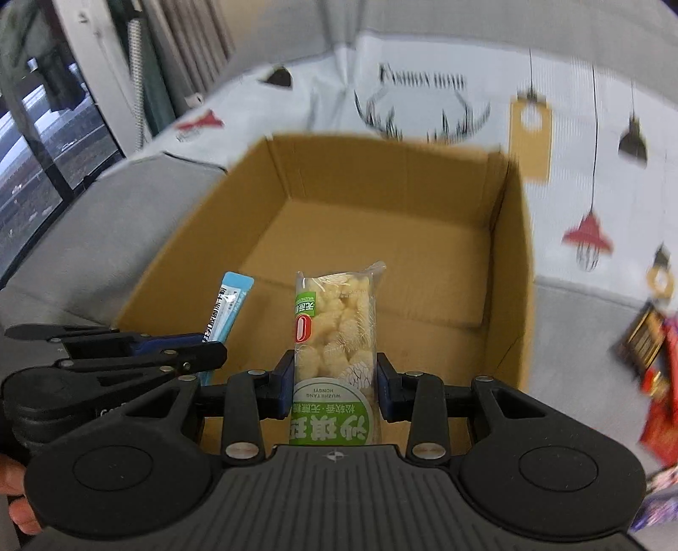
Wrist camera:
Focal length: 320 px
### What distance separates pixel x=529, y=45 from the camera in centimetres?
27.9 cm, roughly.

### Does pixel x=177, y=320 sit beyond the 16 cm mark from the camera? Yes or no?
Yes.

### Does the gap between the lens and pixel x=113, y=240 exceed 51 cm? Yes or no?
No.

### How far does pixel x=149, y=189 sit from pixel x=177, y=320 in centimetres?
~14.0 cm

### Guess how far pixel x=172, y=305 is from the lens. Use centimetres.
The camera is 26.4 cm from pixel x=172, y=305.

### Pixel x=513, y=73 and pixel x=113, y=240: distance in centimetres?
Estimated: 51.0 cm.

### distance from camera to pixel x=388, y=318 in centimetres?
It's 29.2 cm away.

### how far is it pixel x=529, y=45 to pixel x=172, y=305
Use centimetres.
Straight line: 54.0 cm.

